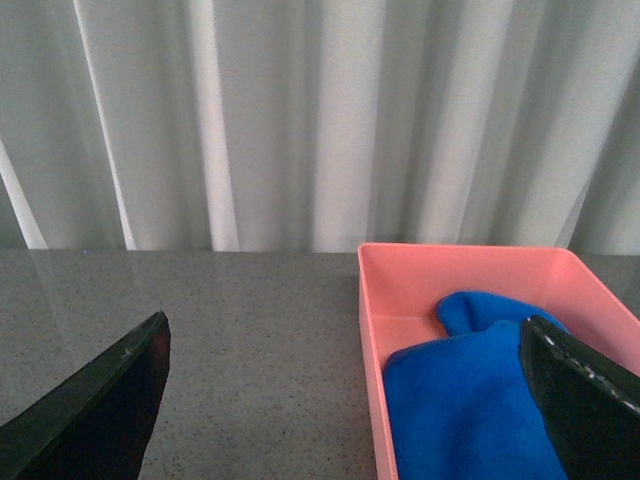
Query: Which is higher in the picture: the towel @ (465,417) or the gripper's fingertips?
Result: In the picture, the gripper's fingertips appear higher than the towel @ (465,417).
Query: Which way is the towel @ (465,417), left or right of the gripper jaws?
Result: I'm going with right.
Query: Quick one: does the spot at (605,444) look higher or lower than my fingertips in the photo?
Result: The spot at (605,444) is lower in the photo.
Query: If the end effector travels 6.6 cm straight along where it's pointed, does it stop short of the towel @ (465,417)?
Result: Yep.
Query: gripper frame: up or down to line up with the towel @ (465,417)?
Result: You'd move down.
